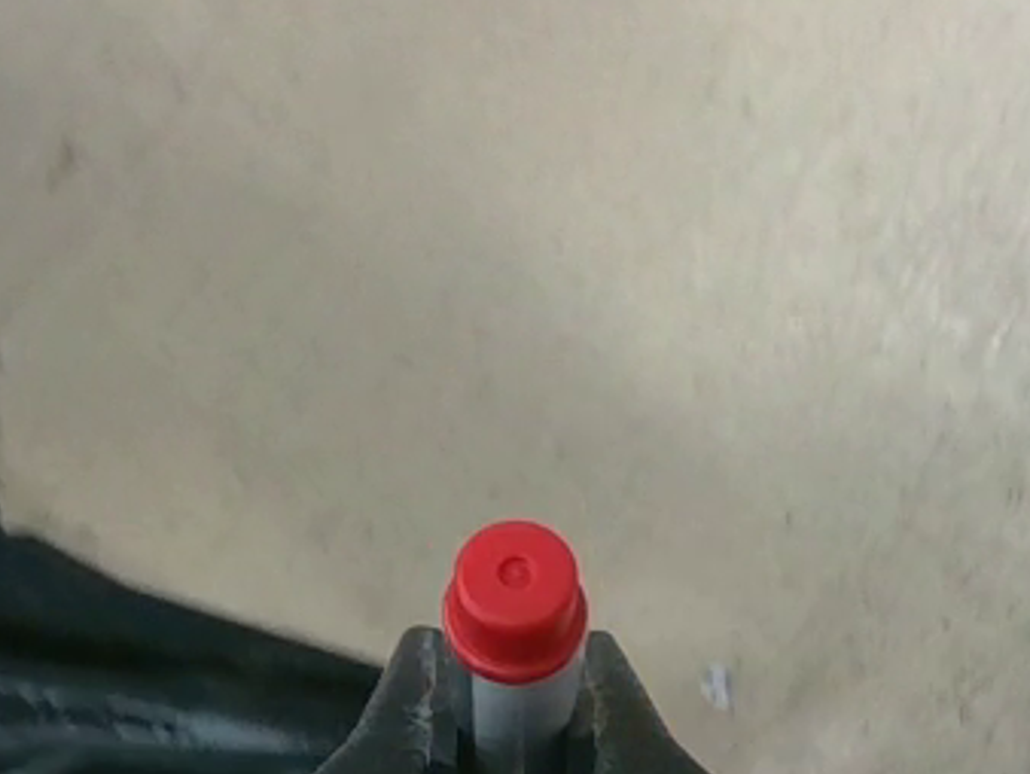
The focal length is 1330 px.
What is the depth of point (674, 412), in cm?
21.7
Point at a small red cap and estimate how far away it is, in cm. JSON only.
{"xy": [510, 598], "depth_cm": 10.1}
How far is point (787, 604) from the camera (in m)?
0.20
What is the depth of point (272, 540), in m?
0.28
